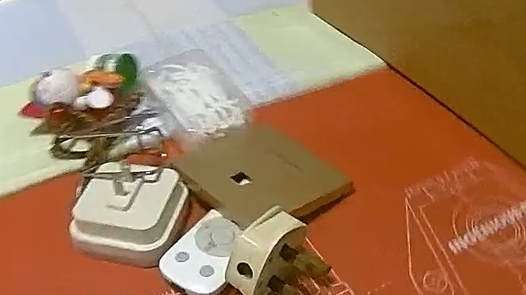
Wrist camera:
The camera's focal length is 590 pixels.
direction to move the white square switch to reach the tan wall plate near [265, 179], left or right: right
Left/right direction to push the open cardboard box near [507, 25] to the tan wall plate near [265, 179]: left.
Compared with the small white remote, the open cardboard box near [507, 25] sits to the right in the photo.
